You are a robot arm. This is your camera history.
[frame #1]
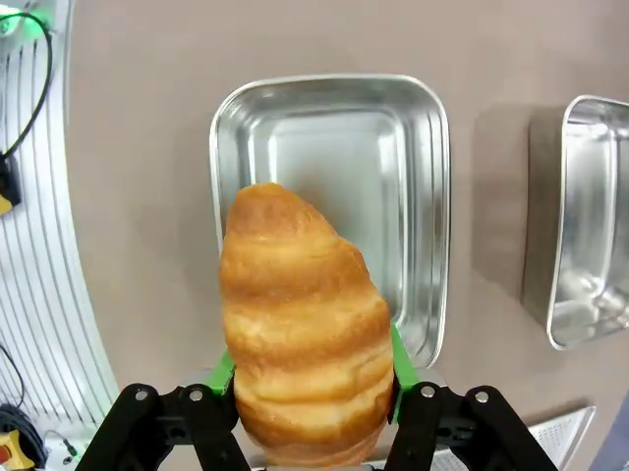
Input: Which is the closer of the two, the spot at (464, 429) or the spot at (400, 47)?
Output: Going with the spot at (464, 429).
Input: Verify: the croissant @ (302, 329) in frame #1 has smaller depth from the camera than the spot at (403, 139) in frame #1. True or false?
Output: True.
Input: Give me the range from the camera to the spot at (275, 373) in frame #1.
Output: 3.7 in from the camera.
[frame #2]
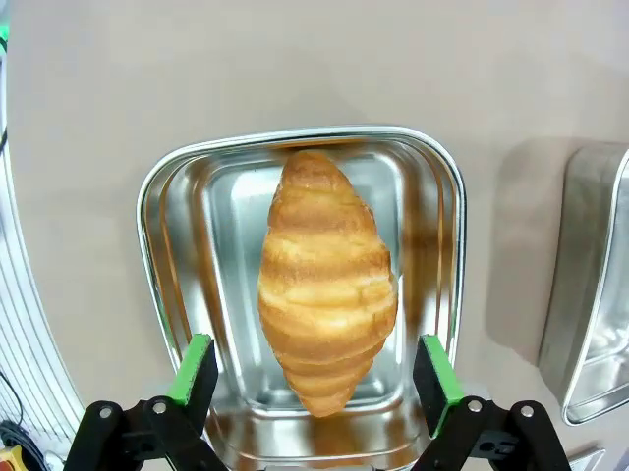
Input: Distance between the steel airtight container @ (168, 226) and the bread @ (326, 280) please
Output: About 2.9 in apart.
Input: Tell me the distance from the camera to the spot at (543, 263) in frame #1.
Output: Somewhere near 8.7 in.
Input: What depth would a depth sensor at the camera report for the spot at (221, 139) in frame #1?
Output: I'd say 7.0 in.
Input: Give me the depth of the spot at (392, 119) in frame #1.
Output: 8.7 in.
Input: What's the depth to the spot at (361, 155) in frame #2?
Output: Depth: 6.7 in.
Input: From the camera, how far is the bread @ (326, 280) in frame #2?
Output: Roughly 5.8 in from the viewpoint.
